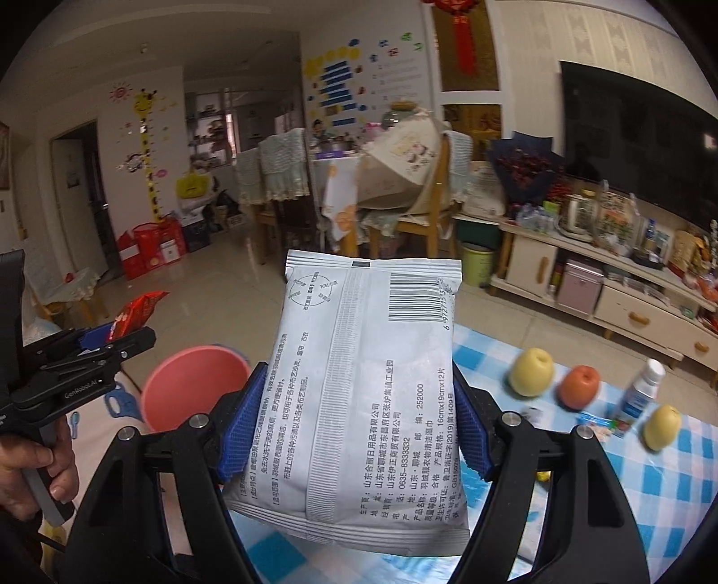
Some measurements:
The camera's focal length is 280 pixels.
distance camera to the white wet-wipe pack near (359, 395): 0.10 meters
viewer distance to the point at (263, 263): 2.15 meters
farther-by the point at (472, 241) vs the point at (325, 334): 1.40 meters
the point at (273, 254) depth (from camera): 2.28 meters
